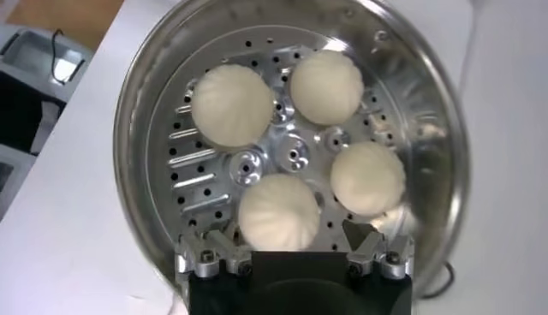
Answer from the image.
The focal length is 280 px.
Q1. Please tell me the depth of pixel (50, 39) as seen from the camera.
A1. 89 cm

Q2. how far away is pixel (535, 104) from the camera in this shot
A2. 44 cm

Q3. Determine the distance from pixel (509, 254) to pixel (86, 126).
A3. 63 cm

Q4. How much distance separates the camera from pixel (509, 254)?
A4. 42 cm

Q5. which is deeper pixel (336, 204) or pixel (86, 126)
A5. Pixel (86, 126)

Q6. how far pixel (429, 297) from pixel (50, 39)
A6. 121 cm

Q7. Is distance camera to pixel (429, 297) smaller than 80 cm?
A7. Yes

